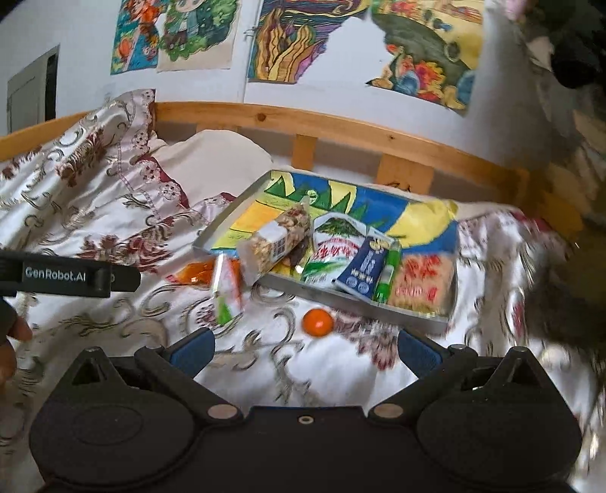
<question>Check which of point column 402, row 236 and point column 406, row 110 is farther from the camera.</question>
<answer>point column 406, row 110</answer>
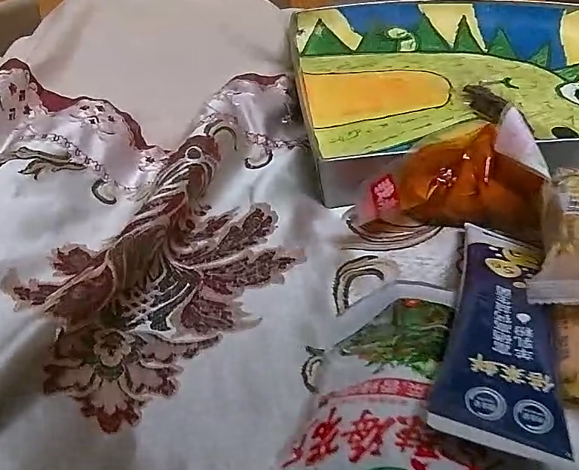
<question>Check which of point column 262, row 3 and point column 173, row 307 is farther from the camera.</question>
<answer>point column 262, row 3</answer>
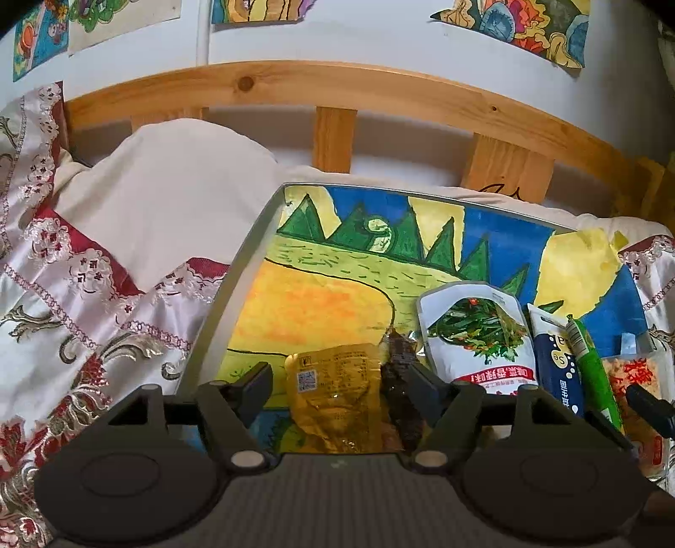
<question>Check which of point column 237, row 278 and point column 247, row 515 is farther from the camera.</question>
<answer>point column 237, row 278</answer>
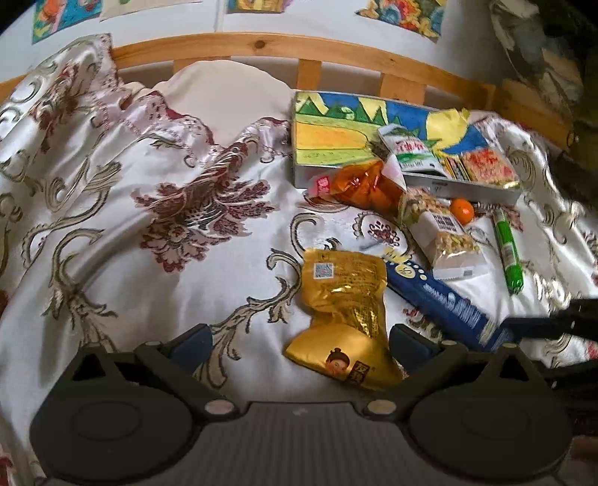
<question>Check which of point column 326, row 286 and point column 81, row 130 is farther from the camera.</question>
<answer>point column 81, row 130</answer>
